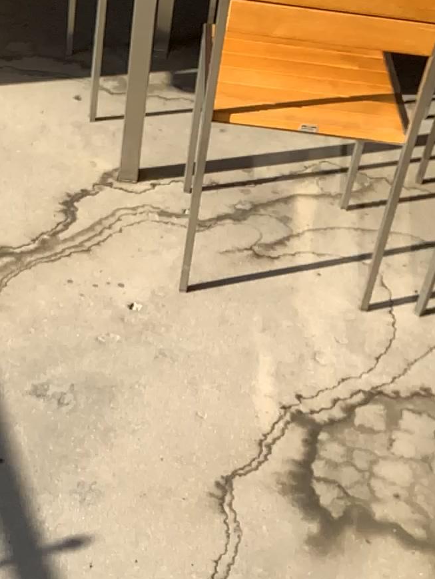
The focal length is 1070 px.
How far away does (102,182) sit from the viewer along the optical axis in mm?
2831

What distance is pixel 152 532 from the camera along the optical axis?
6.22 ft

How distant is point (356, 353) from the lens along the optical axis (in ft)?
7.87

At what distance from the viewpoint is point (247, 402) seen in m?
2.21

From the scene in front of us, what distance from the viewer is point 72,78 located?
3296mm

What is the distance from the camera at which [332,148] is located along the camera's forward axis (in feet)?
10.4

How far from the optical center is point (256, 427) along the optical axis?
2154 millimetres

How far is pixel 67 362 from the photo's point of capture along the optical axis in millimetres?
2225
